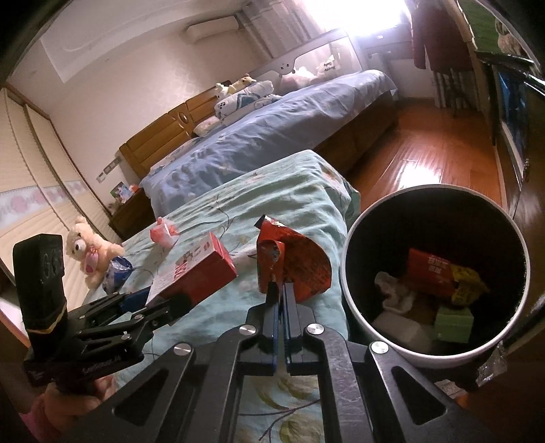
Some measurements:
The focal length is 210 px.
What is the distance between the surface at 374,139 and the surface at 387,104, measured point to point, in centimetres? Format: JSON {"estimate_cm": 35.7}
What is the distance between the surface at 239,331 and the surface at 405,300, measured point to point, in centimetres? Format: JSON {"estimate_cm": 22.7}
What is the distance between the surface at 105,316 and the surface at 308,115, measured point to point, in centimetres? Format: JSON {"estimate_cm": 85.2}
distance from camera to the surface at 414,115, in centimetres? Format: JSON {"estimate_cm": 125.5}
